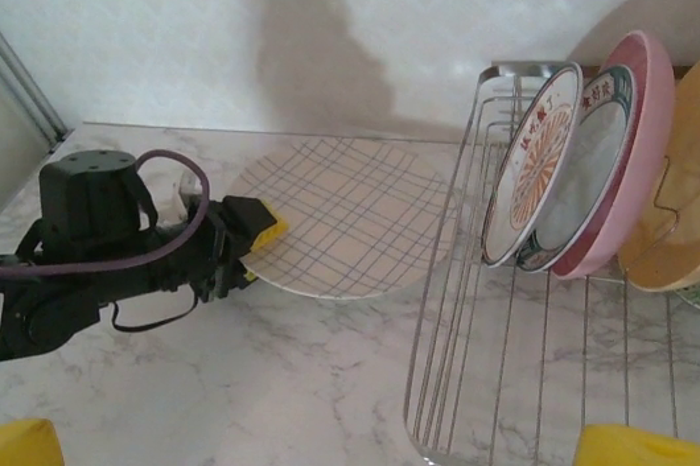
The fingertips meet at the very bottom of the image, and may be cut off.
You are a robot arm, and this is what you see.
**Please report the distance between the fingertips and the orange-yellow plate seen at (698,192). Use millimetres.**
414 mm

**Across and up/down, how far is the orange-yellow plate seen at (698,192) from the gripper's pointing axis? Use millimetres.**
282 mm right, then 49 mm down

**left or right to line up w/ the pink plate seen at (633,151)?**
right

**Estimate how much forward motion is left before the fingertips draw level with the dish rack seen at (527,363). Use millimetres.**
292 mm

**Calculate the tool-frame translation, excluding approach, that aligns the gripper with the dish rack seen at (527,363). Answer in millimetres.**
178 mm right, then 201 mm down

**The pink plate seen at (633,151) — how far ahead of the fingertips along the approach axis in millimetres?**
255 mm

